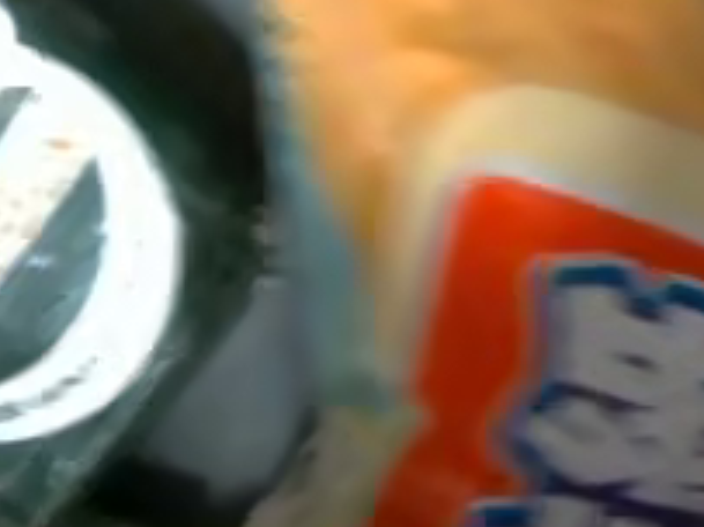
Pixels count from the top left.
The camera is separated from the yellow-orange packet at (653,362) by 3.2 inches.
Between the spot at (514,393) and the spot at (282,435), the greater distance from the camera belongs to the spot at (282,435).
Between the spot at (563,98) and the spot at (32,150), the object deeper in the scene is the spot at (32,150).
In this image, the depth of the spot at (615,275) is roughly 3.2 inches.
Looking through the camera, the spot at (664,393) is about 3.2 inches away.
The range from the camera to the spot at (424,268) is 3.2 inches.
The direct distance between the spot at (615,275) and the yellow-orange packet at (653,362) works out to 0.3 inches.
